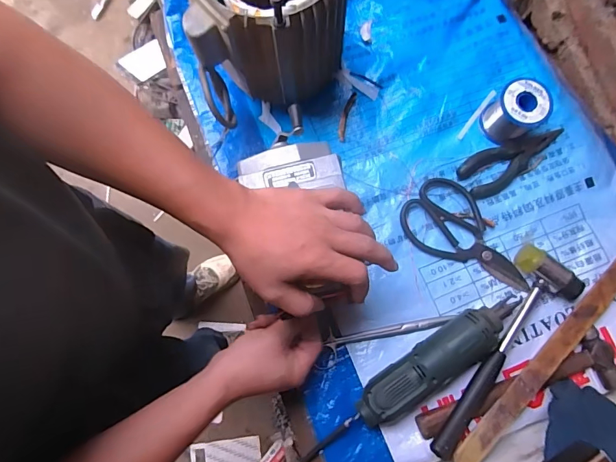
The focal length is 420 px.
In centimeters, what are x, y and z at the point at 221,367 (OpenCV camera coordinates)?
(-8.4, 13.3, 40.7)

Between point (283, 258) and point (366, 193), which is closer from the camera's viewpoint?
point (283, 258)

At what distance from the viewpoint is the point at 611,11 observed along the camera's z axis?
24.05 inches

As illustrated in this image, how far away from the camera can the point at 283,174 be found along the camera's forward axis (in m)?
0.416

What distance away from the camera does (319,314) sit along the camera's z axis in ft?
1.647

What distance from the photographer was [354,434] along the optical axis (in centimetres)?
47.6

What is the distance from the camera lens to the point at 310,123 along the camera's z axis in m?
0.563

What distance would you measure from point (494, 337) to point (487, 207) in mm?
166

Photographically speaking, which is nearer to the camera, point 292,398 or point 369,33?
point 292,398

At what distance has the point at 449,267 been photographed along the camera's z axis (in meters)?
0.524

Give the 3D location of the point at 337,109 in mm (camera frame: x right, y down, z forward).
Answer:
(40, -163, 563)

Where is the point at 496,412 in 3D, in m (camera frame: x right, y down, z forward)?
(0.206, 0.198, 0.457)

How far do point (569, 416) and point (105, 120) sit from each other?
19.96 inches

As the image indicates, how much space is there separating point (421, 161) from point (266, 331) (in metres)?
0.296

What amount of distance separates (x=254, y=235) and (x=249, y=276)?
0.036 meters

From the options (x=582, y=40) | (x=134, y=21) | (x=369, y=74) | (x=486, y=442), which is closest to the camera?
(x=486, y=442)

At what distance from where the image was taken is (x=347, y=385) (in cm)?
48.8

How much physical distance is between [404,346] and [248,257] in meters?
0.254

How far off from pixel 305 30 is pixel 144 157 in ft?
0.692

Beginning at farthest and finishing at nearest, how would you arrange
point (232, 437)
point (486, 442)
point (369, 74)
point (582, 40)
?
1. point (232, 437)
2. point (582, 40)
3. point (369, 74)
4. point (486, 442)

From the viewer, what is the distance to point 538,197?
0.536 metres

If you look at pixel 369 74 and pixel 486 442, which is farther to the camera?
pixel 369 74

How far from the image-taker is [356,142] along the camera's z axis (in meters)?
0.557
